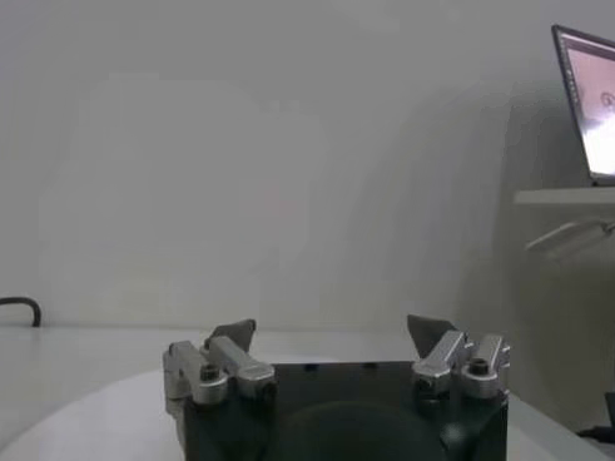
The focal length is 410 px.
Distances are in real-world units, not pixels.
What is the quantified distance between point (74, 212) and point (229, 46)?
0.277 meters

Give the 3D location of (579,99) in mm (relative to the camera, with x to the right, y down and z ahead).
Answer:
(364, -175, 538)

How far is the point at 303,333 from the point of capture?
0.556 m

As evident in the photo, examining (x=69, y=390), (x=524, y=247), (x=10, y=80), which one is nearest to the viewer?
(x=69, y=390)

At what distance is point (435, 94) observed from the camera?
0.598m

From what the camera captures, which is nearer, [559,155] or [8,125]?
[8,125]

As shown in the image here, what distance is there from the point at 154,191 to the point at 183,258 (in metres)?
0.091

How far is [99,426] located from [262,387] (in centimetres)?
19.4

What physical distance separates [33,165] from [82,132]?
67mm

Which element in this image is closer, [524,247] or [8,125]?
[8,125]

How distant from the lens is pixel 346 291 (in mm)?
584

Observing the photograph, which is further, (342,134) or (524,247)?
(524,247)

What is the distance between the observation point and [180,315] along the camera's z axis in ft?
1.753

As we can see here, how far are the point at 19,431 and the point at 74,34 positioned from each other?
0.420m

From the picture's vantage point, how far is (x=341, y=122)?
56.7 centimetres

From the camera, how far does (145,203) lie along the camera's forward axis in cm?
51.6

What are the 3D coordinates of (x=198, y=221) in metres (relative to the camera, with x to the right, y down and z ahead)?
(-0.138, -0.012, 0.532)

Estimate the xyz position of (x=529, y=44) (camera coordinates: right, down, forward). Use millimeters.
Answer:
(346, -290, 631)

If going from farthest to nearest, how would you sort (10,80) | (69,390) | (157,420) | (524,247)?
(524,247) → (10,80) → (69,390) → (157,420)

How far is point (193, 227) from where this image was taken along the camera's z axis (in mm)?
531

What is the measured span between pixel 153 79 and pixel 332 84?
0.227m

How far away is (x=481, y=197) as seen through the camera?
0.627 meters

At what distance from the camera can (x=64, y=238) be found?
49.8cm
